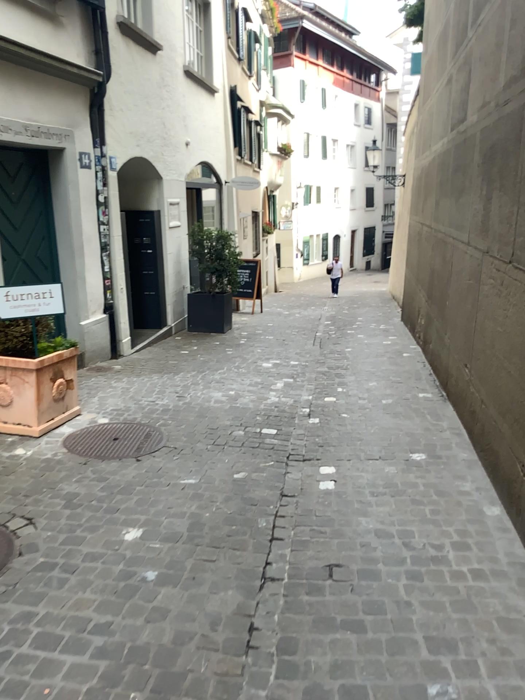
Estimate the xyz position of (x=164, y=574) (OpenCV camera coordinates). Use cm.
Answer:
(-42, 99, 248)

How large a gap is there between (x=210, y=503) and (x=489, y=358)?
194 cm

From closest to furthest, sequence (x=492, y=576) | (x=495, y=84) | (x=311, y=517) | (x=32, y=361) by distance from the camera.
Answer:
(x=492, y=576) < (x=311, y=517) < (x=495, y=84) < (x=32, y=361)

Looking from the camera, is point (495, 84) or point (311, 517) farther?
point (495, 84)

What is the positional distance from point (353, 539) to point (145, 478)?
52.0 inches

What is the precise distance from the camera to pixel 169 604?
7.51ft

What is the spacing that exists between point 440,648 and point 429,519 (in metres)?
0.95

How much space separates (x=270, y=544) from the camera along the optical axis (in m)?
2.75

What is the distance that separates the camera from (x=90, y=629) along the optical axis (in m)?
2.14

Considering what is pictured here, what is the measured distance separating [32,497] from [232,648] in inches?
63.1

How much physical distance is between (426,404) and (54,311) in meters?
3.02

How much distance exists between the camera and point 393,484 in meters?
3.36

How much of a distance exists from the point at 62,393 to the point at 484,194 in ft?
11.0

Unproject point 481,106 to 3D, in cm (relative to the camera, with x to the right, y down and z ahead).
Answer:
(148, -159, 391)

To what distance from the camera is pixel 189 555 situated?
2637 millimetres

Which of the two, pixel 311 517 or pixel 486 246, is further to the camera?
pixel 486 246

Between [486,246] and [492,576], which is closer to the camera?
[492,576]

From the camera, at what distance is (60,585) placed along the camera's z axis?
7.85ft

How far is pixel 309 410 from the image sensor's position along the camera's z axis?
4762 mm

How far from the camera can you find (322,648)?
206 cm

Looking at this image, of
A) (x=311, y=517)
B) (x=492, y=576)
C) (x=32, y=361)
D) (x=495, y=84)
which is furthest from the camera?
(x=32, y=361)

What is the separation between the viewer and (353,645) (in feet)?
6.75

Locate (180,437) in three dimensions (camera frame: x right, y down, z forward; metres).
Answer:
(-0.58, 0.68, 4.16)
